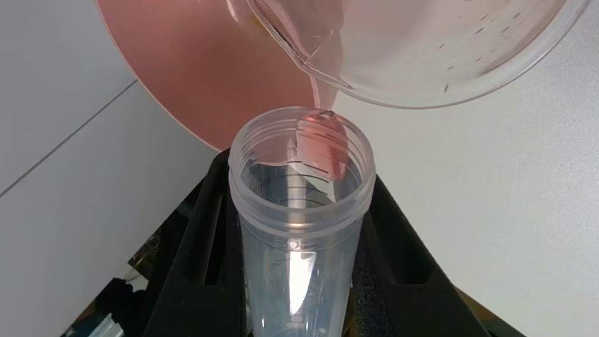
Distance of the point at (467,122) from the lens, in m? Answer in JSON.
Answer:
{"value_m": 0.242}
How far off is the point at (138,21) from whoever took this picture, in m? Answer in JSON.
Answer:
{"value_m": 0.241}
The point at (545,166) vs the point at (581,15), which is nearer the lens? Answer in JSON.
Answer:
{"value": "point at (581,15)"}
